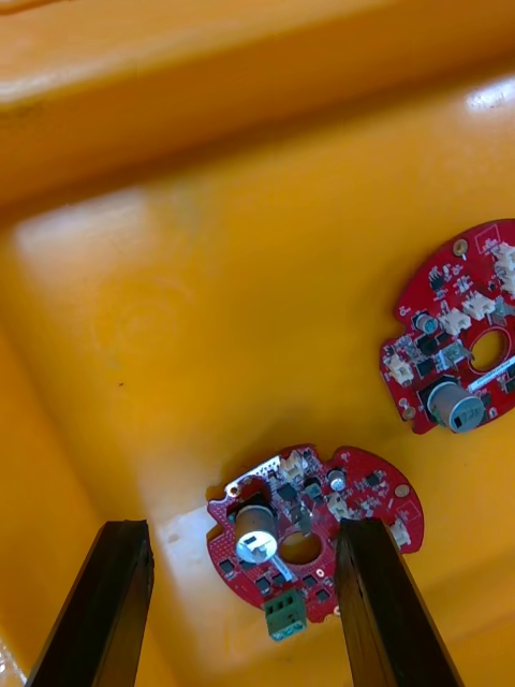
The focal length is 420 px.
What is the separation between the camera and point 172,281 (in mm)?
154

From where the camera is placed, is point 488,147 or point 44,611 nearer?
point 44,611

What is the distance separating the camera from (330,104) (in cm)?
14.6

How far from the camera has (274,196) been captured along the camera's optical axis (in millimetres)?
153

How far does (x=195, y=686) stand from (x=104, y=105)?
244mm

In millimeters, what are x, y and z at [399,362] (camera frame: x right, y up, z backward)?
(57, -11, -158)

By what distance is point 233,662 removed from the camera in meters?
0.20

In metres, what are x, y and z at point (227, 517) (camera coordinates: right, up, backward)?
(-0.008, -0.076, -0.172)

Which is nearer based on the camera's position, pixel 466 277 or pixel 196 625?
pixel 466 277

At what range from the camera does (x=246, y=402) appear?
0.557 feet

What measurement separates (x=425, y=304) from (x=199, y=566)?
14.6cm

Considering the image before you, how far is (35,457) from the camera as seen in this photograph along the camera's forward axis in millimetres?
149

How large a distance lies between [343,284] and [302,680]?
199mm

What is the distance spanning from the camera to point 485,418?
188 mm

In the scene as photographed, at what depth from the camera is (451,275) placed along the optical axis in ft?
0.52

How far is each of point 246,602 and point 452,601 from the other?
4.34 inches

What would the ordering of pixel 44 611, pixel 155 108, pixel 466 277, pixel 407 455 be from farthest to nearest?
pixel 407 455, pixel 466 277, pixel 44 611, pixel 155 108

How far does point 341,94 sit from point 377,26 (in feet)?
0.14

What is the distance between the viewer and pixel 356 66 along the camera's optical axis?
118 mm

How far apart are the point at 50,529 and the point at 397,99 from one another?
0.20 metres

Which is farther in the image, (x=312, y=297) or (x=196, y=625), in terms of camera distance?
(x=196, y=625)

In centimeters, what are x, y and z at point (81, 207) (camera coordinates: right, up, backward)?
(-5.7, 4.3, -14.3)

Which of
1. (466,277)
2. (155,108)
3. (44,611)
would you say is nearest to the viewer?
(155,108)
